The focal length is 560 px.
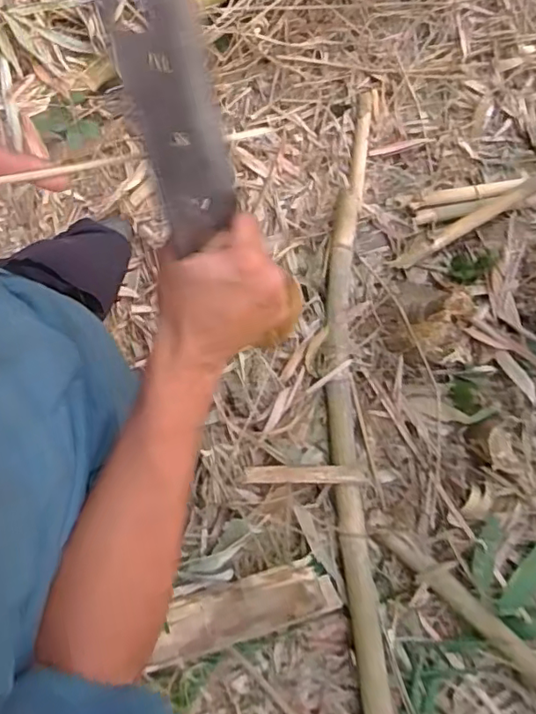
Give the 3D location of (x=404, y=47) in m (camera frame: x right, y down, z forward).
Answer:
(0.425, -0.961, 1.588)

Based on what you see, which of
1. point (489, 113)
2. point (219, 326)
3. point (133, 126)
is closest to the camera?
point (219, 326)

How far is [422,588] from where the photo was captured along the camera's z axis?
1515mm

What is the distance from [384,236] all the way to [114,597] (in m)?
1.385

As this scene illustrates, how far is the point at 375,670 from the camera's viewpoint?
1.491 metres

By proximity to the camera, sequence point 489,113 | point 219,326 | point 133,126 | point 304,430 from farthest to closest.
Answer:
point 489,113, point 304,430, point 133,126, point 219,326

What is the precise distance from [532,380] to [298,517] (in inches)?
25.68

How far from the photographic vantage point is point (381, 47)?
1560 millimetres

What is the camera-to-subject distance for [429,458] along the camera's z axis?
1520 millimetres

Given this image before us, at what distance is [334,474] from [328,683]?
42.4 centimetres

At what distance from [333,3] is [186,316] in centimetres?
147.7

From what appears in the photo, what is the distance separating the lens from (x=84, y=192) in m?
1.344

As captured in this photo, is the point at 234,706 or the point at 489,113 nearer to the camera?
the point at 234,706

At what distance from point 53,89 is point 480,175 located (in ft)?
4.074

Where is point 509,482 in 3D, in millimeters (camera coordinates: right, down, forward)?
(519, 228, 1481)

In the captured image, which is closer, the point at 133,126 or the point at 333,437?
the point at 133,126

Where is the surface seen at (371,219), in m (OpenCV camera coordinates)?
(0.289, -0.418, 1.601)

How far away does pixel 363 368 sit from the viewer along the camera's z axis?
155.3 cm

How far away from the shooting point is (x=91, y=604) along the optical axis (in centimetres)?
37.9

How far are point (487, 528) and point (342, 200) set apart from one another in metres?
0.821

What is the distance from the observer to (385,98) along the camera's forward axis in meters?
1.602

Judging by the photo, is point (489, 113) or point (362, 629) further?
point (489, 113)

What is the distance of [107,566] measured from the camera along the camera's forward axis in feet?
1.248
